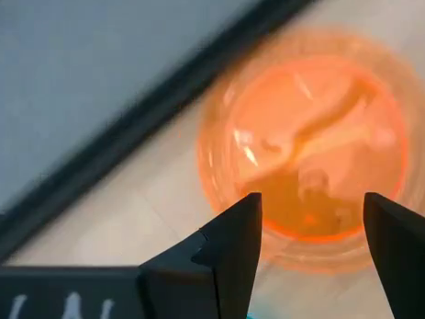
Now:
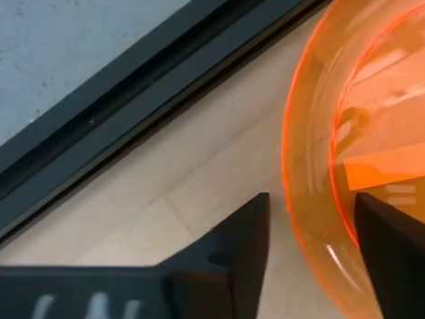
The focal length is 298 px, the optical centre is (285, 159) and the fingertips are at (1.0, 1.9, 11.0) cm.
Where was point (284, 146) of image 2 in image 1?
[196, 166]
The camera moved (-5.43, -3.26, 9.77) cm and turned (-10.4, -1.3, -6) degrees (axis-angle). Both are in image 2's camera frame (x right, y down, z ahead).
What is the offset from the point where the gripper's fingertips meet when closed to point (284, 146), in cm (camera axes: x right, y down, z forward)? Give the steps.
In image 1: (196, 166)
Lens distortion: small
With the camera's turn undone = (196, 166) rotated by (10.4, 1.3, 6) degrees = (205, 103)
Shift in x = 205 - 284 = -79 px
Pixels from centre = 205 - 285 = -80 px
Depth = (focal length * move right - pixels from centre * move ahead) / shift = (298 * (-5.43) - (-80) * 9.77) / (-79) = (-1618.14 - (-781.6)) / (-79) = -836.54 / (-79) = 10.6 cm
Right of the camera = (x - centre x) * depth / focal length = (284 - 285) * 10.6 / 298 = 0.0 cm
Down from the camera = (y - centre y) * depth / focal length = (146 - 159) * 10.6 / 298 = -0.5 cm
Offset = (right, down, depth) - fingertips = (0.0, -0.5, 10.6) - (1.0, 1.9, 11.0) = (-1.0, -2.4, -0.4) cm
Would closing now pinch that exact spot? no
